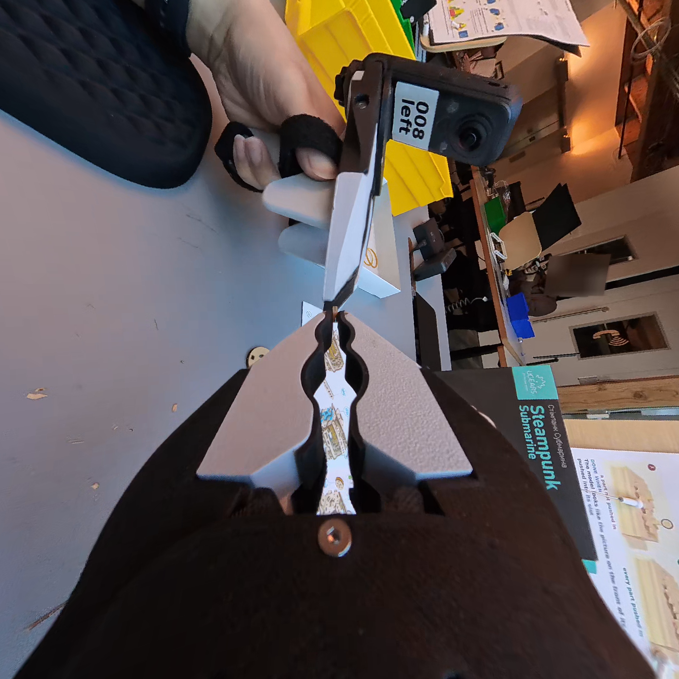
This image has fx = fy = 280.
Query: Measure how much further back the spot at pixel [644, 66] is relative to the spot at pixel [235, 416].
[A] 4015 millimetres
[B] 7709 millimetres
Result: [A] 4015 millimetres
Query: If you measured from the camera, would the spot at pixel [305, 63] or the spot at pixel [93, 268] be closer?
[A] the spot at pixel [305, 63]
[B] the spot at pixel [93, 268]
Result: [B] the spot at pixel [93, 268]
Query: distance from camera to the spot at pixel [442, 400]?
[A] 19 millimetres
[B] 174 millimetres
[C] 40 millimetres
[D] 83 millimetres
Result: [D] 83 millimetres
